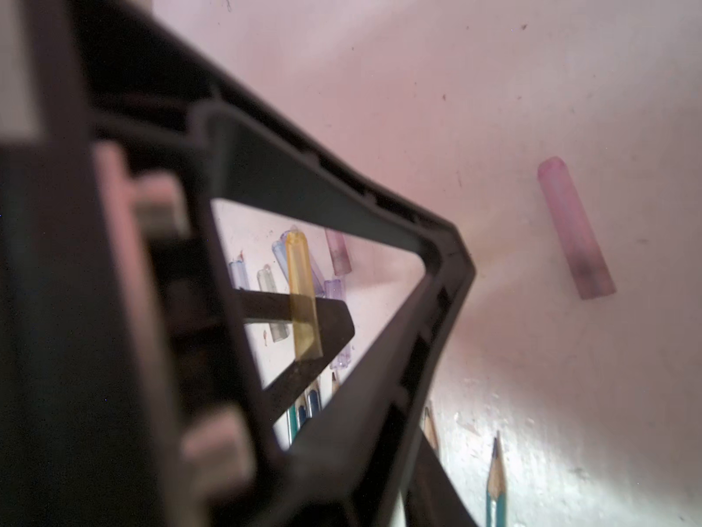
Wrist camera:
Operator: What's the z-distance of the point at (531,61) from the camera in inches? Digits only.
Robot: 4.7
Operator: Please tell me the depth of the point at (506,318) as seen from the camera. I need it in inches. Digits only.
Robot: 4.8
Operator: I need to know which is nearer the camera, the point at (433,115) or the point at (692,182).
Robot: point at (692,182)
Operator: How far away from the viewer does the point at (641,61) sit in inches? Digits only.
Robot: 3.8
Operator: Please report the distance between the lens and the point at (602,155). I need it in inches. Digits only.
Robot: 4.1
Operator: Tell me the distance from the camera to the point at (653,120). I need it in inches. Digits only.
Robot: 3.7
